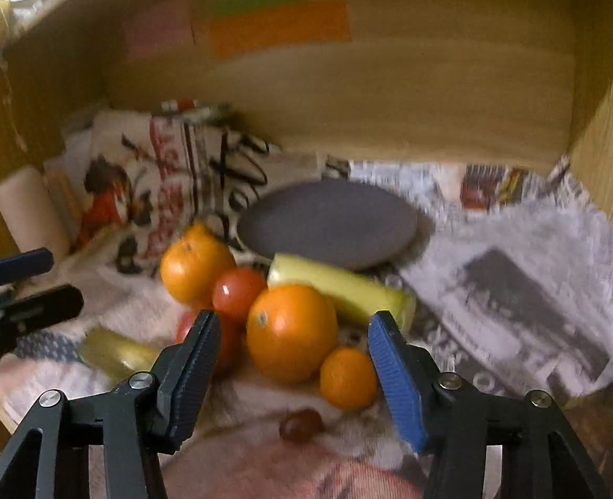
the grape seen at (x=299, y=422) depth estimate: 6.5 in.
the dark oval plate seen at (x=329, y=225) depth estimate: 14.1 in.
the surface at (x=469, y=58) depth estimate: 12.7 in.
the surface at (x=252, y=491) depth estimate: 5.5 in.
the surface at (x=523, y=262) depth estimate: 10.7 in.
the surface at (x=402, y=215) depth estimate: 13.6 in.
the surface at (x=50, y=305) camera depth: 4.7 in.
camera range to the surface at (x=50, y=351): 8.7 in.
